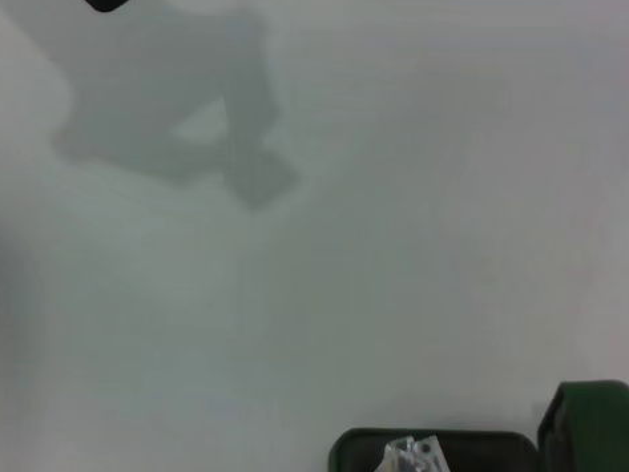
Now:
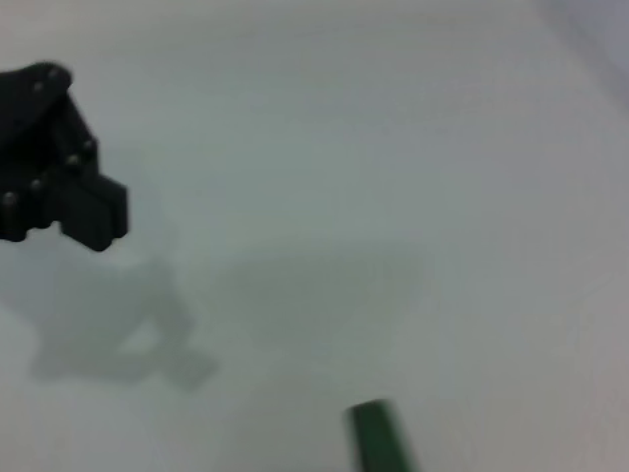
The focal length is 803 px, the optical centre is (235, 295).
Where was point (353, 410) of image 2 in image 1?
[568, 386]
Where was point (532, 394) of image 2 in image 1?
out of view
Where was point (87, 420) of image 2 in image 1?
[171, 266]
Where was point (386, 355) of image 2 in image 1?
[591, 234]
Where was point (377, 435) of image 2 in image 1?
[599, 436]
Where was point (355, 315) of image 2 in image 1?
[559, 167]
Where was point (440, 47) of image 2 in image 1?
out of view
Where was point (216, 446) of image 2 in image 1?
[334, 329]
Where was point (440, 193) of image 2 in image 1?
out of view
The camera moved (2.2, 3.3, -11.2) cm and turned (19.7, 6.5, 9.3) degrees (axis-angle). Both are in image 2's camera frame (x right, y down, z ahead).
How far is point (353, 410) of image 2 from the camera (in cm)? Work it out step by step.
In image 1: (568, 386)
Lens distortion: small
With the camera's turn undone = (568, 386) rotated by (-19.7, -6.5, -9.3) degrees = (524, 624)
Parallax in y = 624 − 410 = 214 px
Pixels from centre = 624 − 295 = 329 px
Depth = (focal length × move down − pixels from centre × move ahead) / parallax = (803 × 3.3 − 329 × (-11.2)) / 214 = (2649.9 − (-3684.8)) / 214 = 6334.7 / 214 = 29.6 cm
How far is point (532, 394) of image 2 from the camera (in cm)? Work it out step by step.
In image 1: out of view, so can't triangulate
Depth ≈ 41.1 cm
